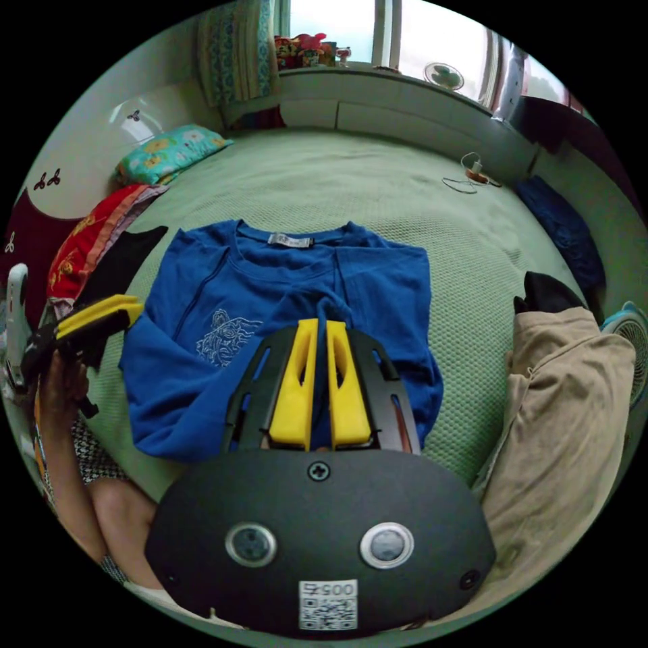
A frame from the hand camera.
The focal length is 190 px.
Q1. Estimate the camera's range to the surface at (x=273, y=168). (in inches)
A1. It's roughly 19 in from the lens.

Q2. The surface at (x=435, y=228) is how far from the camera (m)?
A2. Roughly 0.35 m.

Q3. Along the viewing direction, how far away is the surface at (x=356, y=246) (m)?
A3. Roughly 0.30 m from the viewpoint.

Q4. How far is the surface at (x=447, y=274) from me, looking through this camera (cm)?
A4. Somewhere near 29 cm.

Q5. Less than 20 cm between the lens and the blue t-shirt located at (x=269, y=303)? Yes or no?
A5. No.

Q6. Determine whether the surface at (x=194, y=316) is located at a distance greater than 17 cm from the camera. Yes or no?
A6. Yes.

